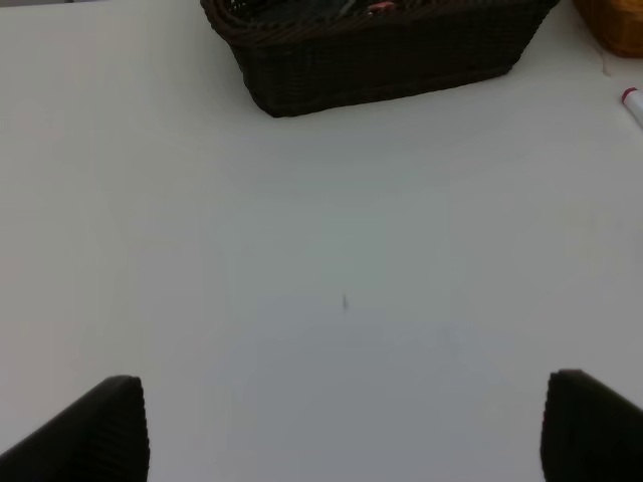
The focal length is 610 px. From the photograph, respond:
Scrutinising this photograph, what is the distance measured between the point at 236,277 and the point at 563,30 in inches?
16.36

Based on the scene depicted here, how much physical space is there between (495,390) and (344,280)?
119 millimetres

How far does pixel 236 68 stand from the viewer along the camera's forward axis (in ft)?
1.829

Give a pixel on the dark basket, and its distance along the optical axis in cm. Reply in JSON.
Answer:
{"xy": [382, 50], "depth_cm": 47.0}

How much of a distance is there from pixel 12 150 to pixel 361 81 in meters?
0.284

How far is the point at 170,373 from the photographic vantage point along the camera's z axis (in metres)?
0.373

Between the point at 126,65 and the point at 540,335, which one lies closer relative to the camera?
the point at 540,335

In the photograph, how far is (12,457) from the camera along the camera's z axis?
0.293ft

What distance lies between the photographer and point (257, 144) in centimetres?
49.8

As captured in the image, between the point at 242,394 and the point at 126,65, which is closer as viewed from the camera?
the point at 242,394

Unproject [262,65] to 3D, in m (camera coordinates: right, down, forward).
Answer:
(-0.047, -0.132, 0.452)

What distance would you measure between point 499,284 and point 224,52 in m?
0.337

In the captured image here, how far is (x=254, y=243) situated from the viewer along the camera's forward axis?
0.436 metres

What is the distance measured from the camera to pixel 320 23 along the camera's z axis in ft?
1.429

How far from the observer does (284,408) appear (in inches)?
14.17

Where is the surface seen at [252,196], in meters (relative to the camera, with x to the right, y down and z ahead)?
(-0.057, -0.037, 0.463)

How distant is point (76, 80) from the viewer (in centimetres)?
54.4

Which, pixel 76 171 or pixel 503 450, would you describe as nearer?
pixel 503 450
